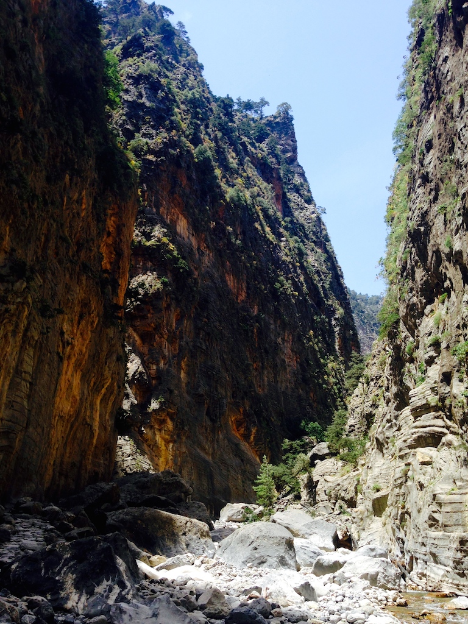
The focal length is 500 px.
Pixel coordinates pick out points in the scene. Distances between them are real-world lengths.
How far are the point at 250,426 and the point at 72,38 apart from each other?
102ft

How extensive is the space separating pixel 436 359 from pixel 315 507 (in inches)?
652

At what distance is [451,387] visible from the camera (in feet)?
47.1

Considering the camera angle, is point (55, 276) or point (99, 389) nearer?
point (55, 276)

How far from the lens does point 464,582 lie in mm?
10320

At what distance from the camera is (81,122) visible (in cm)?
1936

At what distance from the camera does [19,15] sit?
14.9 metres

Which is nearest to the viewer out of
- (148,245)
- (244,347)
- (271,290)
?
(148,245)

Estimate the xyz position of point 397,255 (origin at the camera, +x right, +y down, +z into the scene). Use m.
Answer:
(8.59, -2.96, 26.27)

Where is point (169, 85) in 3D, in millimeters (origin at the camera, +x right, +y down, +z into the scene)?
(-6869, -24251, 53469)

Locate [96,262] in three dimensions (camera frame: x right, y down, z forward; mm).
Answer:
(-5633, -2036, 20516)

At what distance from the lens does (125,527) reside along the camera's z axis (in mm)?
12969

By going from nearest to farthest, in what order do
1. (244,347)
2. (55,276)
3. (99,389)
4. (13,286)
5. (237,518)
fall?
(13,286) < (55,276) < (99,389) < (237,518) < (244,347)

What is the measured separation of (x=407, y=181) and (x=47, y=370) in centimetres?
2040

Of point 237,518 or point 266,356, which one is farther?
point 266,356

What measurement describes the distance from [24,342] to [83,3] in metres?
18.7

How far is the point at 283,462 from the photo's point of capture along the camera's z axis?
4425 centimetres

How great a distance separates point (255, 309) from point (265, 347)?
4089 millimetres

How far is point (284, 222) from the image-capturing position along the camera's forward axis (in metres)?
73.1

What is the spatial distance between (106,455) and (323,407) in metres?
37.8

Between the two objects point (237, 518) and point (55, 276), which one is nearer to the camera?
point (55, 276)

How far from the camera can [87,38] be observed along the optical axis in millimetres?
22984

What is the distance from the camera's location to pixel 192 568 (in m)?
11.2
